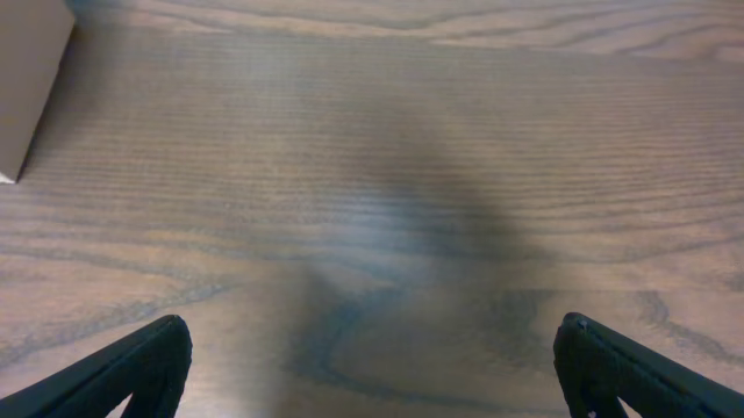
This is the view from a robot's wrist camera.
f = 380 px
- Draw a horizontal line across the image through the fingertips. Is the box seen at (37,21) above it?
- yep
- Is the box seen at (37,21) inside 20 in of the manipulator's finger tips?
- yep
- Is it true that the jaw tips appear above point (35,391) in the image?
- yep
